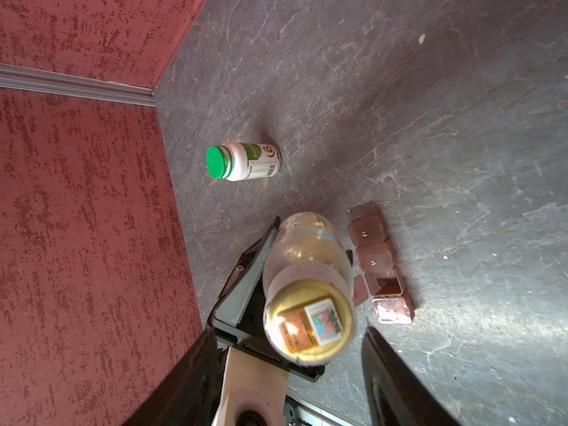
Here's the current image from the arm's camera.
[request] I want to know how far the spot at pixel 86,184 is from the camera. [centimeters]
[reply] 61.2 centimeters
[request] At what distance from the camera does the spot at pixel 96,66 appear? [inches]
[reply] 23.1 inches
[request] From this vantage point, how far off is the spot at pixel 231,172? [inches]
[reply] 12.6 inches
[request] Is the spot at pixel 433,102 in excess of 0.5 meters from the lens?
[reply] nope
